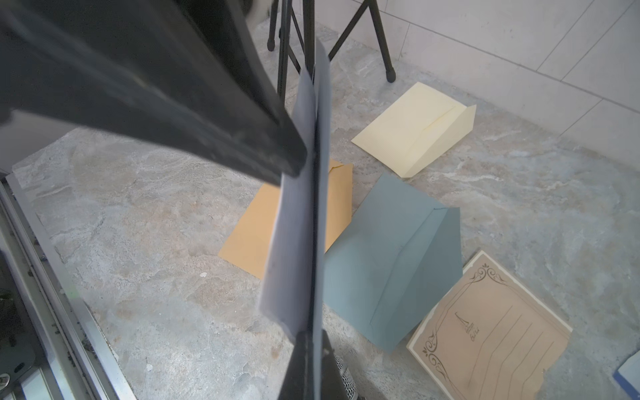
Input: How long is the teal envelope, as best you can tell? Reply in plain English.
Output: close to 8.8 inches
